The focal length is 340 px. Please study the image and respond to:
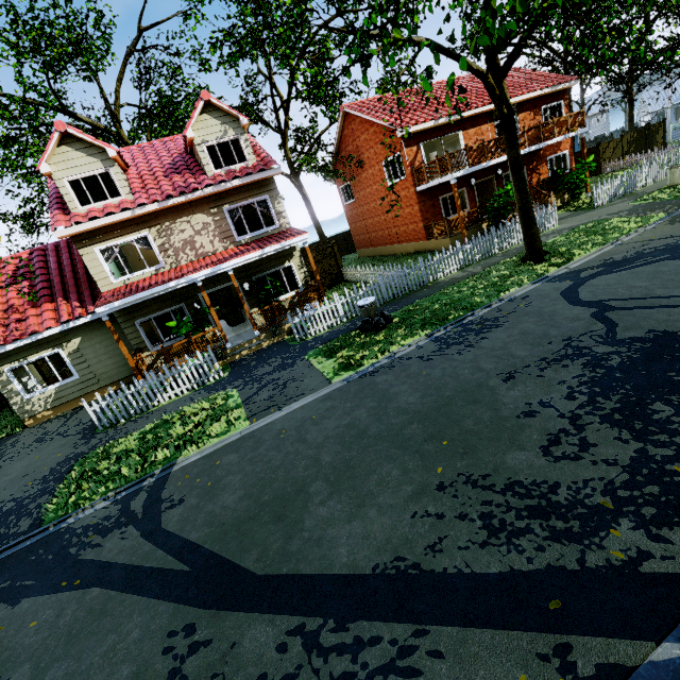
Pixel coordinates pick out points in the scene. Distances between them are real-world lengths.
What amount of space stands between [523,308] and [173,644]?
32.0 ft

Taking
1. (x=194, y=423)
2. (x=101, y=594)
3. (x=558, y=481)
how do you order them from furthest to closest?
(x=194, y=423) > (x=101, y=594) > (x=558, y=481)

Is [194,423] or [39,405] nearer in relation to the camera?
[194,423]

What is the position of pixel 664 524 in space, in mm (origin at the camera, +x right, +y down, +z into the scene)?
(3237, 1838, 3391)

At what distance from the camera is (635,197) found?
16.8 meters

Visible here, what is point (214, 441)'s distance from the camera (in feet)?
26.2

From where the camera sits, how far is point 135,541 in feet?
18.7

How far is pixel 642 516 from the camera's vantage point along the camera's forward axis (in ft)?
11.5

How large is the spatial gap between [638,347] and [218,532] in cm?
778

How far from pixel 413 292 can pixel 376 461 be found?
9.52 meters

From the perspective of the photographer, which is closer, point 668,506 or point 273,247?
point 668,506

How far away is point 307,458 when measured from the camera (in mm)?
6246

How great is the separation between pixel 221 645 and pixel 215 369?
9.91 m

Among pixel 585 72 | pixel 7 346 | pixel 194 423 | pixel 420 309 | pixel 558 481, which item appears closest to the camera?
pixel 558 481

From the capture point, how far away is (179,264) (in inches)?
546

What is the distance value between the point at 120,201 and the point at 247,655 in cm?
1435

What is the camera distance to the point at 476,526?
400 centimetres

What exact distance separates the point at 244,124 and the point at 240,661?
52.3 ft

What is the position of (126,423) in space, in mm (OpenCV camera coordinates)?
(-6716, 2629, 10719)

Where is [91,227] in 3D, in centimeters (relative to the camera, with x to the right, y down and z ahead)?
(-896, -405, 1227)

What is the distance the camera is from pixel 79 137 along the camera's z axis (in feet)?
39.2

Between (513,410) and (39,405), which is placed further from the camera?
(39,405)

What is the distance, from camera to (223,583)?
14.4 feet
